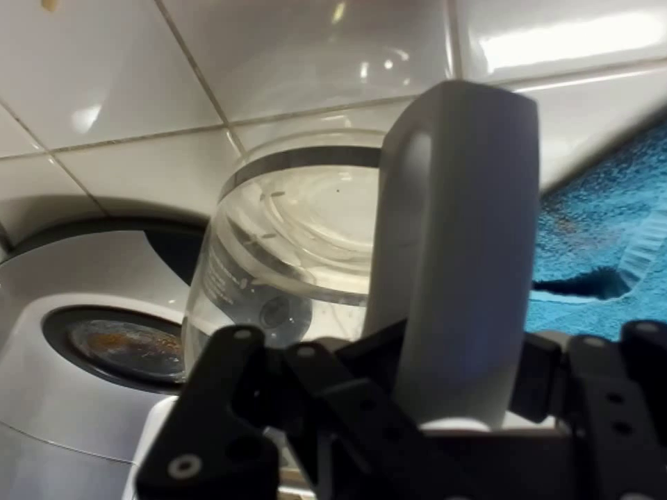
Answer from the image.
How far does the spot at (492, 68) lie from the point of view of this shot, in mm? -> 205 mm
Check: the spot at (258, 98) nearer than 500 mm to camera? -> Yes
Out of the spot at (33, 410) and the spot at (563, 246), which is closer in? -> The spot at (563, 246)
